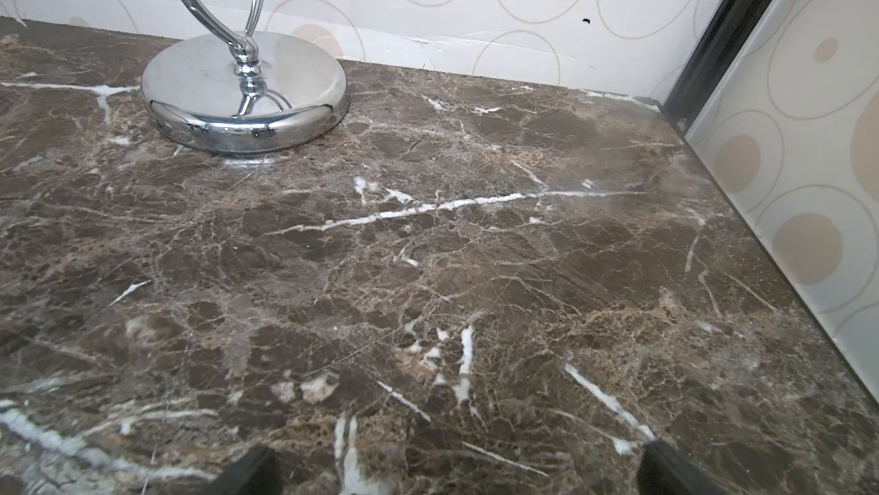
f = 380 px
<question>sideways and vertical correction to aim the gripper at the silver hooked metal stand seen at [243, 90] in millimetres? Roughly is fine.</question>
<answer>left 163, up 62</answer>
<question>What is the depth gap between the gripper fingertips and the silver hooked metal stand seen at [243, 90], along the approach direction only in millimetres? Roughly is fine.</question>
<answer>233</answer>
